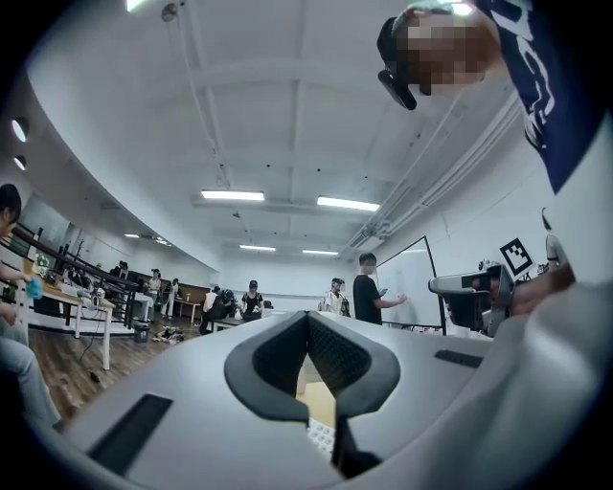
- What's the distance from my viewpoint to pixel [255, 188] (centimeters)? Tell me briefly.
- Looking through the camera, pixel [255, 188] is about 354.8 centimeters away.
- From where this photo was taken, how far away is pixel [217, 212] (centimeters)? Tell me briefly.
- From where the picture was taken, pixel [217, 212] is about 432.6 centimeters away.
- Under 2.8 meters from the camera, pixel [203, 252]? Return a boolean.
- false
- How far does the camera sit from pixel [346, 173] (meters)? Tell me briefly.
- The depth of pixel [346, 173] is 3.164 meters.
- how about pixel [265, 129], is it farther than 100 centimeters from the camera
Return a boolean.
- true
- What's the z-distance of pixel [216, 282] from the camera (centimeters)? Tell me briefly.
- Measured from the camera, pixel [216, 282] is 575.7 centimeters away.
